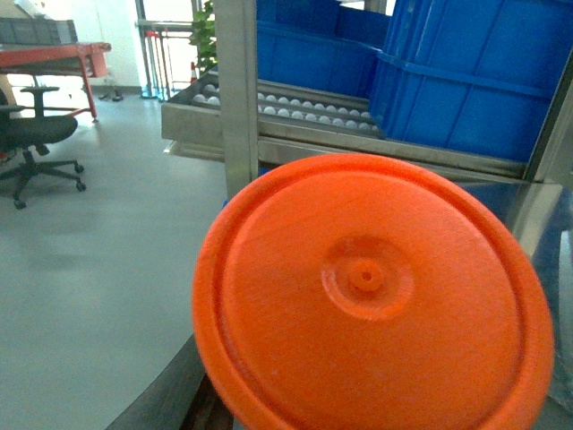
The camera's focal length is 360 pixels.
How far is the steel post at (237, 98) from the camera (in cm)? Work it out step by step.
True size ≈ 6.6 cm
Edge pixels: (220, 99), (257, 98)
Apparent size = √((257 - 220)² + (99 - 98)²) = 37 px
Distance from the camera = focal length · true size / apparent size = 360 · 6.6 / 37 = 64.2 cm
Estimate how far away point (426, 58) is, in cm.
71.4
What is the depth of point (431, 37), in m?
0.696
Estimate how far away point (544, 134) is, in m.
0.704
